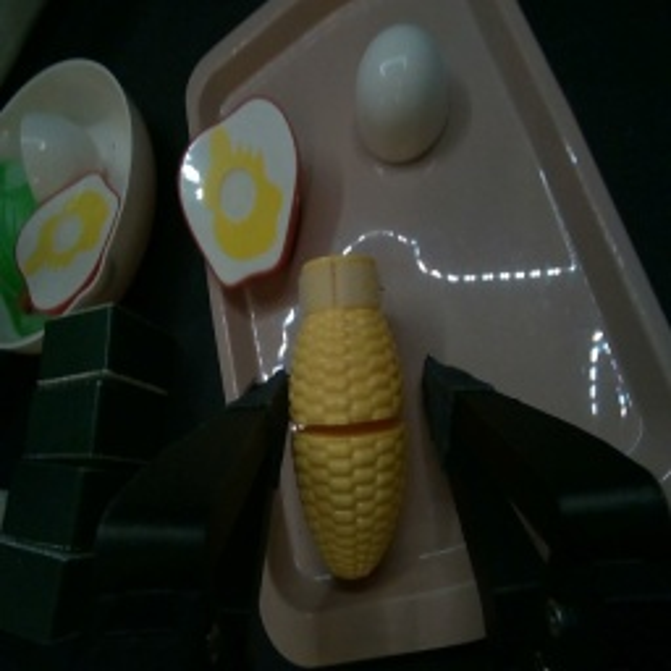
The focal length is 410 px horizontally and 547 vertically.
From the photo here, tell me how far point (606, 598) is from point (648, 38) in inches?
6.57

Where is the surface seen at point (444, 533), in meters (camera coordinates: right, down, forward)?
(0.038, 0.052, 0.144)

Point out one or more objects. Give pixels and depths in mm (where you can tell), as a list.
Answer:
- fried egg [242,190]
- yellow corn [347,452]: 118 mm
- whole white egg [399,79]: 155 mm
- pink-red board [525,289]: 148 mm

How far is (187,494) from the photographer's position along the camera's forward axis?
78 mm

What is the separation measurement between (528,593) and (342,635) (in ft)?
0.206

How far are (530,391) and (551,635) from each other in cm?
7.6

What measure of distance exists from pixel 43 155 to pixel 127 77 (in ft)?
0.262

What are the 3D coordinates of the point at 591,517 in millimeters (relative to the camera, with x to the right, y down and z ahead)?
(45, 24, 71)

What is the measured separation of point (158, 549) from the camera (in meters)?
0.070

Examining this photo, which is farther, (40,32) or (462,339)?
(40,32)

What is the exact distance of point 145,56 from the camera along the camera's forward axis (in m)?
0.264

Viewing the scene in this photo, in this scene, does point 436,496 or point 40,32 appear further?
point 40,32

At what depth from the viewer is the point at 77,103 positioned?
0.723ft

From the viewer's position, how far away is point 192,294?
207 mm

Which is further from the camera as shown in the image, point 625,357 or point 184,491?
point 625,357

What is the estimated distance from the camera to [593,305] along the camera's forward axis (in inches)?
5.48

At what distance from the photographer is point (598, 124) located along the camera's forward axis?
0.514ft

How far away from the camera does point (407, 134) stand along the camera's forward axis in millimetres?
159
